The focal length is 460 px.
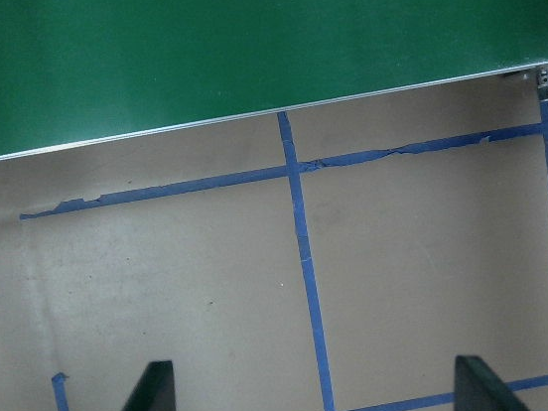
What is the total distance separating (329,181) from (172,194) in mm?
144

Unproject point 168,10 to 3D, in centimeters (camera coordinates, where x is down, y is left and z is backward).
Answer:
(-14.4, 7.8, -33.9)

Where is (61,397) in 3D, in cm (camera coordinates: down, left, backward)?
(18.2, 20.2, -43.9)

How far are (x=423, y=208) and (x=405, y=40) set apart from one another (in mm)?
159

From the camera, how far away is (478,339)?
0.44m

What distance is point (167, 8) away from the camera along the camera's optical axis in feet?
1.11

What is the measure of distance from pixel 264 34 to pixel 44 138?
7.13 inches

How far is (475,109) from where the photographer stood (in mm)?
422

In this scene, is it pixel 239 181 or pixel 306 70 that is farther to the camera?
pixel 239 181

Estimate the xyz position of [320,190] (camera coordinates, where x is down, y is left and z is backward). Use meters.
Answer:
(-0.014, -0.043, -0.426)

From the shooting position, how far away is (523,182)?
430 mm

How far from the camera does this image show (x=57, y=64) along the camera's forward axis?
34.1 cm

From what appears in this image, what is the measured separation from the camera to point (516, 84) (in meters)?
0.42

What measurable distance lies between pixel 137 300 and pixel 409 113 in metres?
0.30

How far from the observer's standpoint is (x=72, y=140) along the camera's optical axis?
1.128ft

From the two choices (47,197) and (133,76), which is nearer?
(133,76)

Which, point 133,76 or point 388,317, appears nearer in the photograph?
point 133,76

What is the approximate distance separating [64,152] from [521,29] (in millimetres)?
391

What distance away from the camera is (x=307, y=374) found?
0.44 m

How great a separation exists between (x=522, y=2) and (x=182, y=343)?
40.4cm

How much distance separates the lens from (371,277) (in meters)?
0.43
